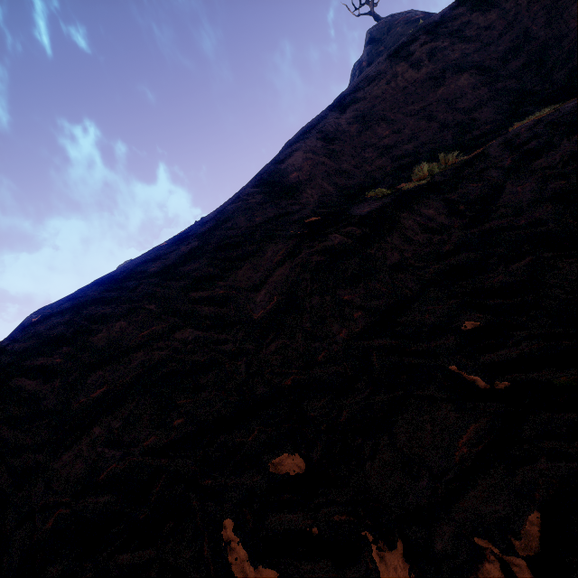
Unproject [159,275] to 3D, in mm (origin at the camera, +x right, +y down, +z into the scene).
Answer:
(-3053, -330, 6809)

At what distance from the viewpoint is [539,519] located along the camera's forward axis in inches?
85.4

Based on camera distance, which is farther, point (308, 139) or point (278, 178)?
point (308, 139)

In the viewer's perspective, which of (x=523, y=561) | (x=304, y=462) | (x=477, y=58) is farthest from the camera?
(x=477, y=58)

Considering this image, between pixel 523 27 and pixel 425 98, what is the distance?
145 inches

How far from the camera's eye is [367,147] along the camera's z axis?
1006 cm

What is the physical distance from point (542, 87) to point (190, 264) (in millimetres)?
11610

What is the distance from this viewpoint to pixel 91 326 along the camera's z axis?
561cm

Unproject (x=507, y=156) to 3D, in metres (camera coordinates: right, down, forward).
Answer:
(4.61, -2.80, 6.11)

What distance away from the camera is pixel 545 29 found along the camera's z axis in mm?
9148

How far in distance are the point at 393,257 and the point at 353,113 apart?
326 inches

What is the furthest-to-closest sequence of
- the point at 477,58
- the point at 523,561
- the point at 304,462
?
the point at 477,58 > the point at 304,462 > the point at 523,561

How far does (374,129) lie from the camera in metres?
10.3

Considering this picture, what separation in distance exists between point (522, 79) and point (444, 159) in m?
4.89

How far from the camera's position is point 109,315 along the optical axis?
5.79 metres

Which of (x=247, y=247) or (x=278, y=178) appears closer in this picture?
(x=247, y=247)

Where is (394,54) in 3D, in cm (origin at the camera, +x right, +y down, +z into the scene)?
(425, -948, 1169)

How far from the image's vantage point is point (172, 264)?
7109 millimetres

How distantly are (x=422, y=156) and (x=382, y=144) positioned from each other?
1.53 m

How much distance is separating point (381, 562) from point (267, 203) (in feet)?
26.5

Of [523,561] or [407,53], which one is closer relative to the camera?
[523,561]

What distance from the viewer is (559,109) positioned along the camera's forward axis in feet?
21.2

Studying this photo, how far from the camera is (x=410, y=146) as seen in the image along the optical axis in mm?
9438
